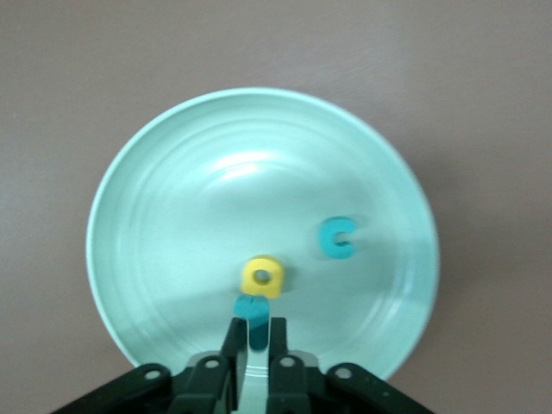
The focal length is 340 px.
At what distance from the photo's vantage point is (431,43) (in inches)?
7.15

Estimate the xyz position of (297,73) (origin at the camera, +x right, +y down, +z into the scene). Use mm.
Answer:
(11, -78, 190)

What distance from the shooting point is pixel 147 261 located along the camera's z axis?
210 mm

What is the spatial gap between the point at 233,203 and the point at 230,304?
0.216 ft

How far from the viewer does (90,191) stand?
21.2 centimetres

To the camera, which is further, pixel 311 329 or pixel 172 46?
pixel 311 329

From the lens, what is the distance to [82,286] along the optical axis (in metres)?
0.226

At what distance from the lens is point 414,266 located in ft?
0.614

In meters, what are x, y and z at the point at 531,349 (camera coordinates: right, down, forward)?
(0.160, 0.088, 0.210)

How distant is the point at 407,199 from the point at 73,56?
0.210 metres

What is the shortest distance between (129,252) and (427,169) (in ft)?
0.611

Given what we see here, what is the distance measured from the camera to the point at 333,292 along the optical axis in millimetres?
207

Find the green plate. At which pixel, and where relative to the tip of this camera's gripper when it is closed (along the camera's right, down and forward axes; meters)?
[216,191], offset (-0.027, -0.074, 0.038)

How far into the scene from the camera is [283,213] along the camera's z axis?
0.202 metres

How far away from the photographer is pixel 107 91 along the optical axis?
0.200 m

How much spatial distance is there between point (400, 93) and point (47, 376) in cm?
30.7

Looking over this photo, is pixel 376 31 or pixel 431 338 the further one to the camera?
pixel 431 338

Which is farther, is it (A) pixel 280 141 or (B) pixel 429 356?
(B) pixel 429 356
